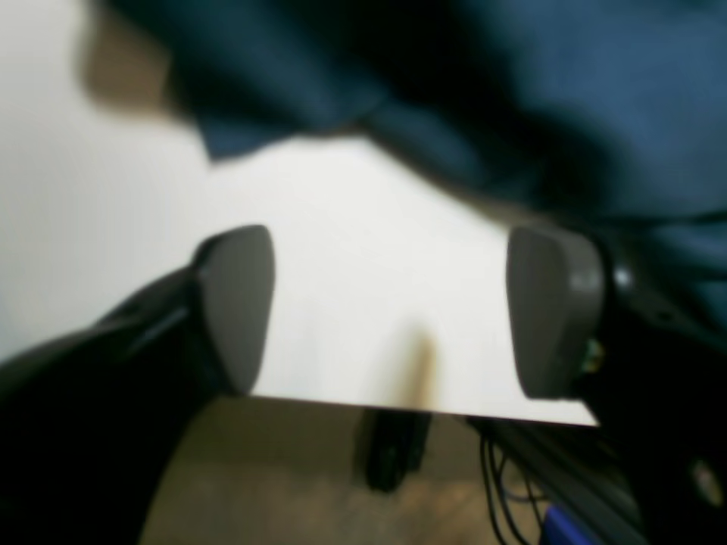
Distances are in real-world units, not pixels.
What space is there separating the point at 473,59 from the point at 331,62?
5.0cm

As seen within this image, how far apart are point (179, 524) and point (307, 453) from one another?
0.30m

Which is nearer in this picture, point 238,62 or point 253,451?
point 238,62

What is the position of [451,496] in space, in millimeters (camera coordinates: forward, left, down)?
(1033, -228, 577)

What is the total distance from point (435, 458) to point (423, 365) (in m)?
0.96

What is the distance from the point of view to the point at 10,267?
0.443 ft

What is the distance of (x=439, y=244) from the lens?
0.529ft

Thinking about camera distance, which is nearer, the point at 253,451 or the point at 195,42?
the point at 195,42

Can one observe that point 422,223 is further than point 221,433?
No

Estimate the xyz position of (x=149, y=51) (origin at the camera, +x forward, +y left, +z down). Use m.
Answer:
(0.136, 0.067, -0.070)

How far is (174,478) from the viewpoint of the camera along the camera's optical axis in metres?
0.90

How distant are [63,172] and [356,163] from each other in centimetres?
9.3

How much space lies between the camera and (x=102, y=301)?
141 mm

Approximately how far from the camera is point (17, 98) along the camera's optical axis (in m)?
0.13

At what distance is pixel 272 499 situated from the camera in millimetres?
946

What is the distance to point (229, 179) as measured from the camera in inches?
5.69

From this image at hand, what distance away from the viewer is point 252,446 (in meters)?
0.93
